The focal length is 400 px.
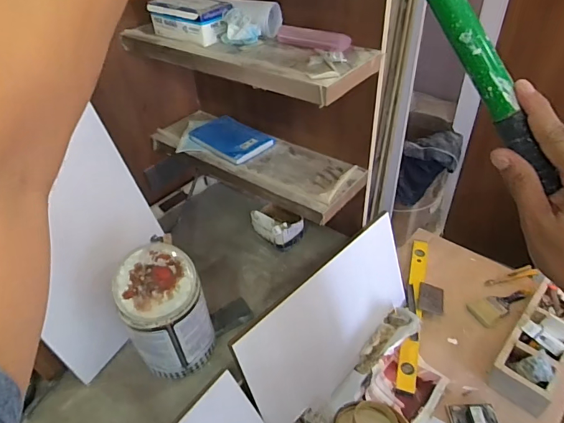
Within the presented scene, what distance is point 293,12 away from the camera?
0.894 meters

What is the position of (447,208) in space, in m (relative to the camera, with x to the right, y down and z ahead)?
(0.891, -0.015, 2.147)

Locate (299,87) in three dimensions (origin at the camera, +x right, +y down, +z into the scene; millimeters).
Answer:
(32, -229, 737)

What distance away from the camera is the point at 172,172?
1282 mm

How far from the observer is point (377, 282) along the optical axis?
3.904 ft

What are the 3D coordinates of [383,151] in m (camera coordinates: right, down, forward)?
(0.351, -0.207, 1.379)

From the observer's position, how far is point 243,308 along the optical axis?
99.0cm

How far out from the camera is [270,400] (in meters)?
0.955

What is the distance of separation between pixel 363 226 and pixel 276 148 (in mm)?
329

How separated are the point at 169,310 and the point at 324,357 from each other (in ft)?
1.468

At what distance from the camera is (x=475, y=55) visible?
0.312m

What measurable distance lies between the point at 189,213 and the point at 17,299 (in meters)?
1.090

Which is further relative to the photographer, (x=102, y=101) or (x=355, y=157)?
(x=102, y=101)

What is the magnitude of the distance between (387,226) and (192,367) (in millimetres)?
660

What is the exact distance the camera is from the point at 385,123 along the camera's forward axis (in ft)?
4.283

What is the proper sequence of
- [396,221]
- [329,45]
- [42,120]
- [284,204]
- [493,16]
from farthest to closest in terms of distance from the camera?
[396,221] > [493,16] > [284,204] > [329,45] > [42,120]

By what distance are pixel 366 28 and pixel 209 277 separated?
2.394ft

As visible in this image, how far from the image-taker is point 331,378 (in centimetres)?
104.1

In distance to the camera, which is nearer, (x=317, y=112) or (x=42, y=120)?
(x=42, y=120)

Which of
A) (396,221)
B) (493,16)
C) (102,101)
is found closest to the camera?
(102,101)

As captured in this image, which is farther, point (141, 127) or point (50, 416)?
point (141, 127)

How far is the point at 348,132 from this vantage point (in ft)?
3.215

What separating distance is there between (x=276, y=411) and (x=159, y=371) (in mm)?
301
